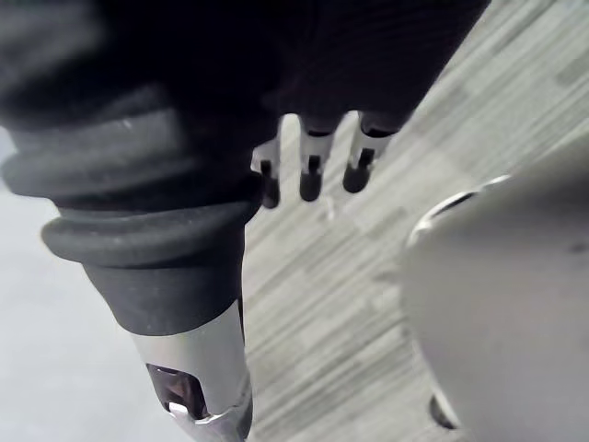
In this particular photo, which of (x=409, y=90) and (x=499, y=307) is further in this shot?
(x=499, y=307)

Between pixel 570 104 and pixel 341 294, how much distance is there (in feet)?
1.681

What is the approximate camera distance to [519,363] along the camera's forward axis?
149 mm

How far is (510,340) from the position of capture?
5.97 inches

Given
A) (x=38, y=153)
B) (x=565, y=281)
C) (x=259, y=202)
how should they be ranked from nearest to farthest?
(x=38, y=153) → (x=259, y=202) → (x=565, y=281)

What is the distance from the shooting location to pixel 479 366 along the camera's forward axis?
16.4cm

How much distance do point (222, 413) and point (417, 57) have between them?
0.106 meters

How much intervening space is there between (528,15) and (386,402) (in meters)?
0.764

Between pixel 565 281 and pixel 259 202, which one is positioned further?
pixel 565 281

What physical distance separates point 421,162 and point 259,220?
35.5 cm

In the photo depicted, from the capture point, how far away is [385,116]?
3.50 inches

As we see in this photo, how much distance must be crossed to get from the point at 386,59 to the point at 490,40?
0.668m

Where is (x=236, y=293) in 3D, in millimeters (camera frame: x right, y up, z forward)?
(-14, -17, 77)

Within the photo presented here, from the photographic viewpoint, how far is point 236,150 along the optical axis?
48 millimetres

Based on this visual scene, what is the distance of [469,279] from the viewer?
0.170m

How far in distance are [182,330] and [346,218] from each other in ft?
1.750

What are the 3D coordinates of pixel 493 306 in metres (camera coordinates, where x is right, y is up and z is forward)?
(0.117, -0.042, 0.158)

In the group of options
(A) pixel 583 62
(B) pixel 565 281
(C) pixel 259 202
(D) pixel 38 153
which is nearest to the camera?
(D) pixel 38 153

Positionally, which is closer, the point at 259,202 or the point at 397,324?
the point at 259,202

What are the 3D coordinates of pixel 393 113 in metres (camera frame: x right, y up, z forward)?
(0.034, 0.038, 0.089)

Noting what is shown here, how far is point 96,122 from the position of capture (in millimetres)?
40

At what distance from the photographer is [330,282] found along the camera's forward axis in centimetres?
57.8

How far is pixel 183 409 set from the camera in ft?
0.276
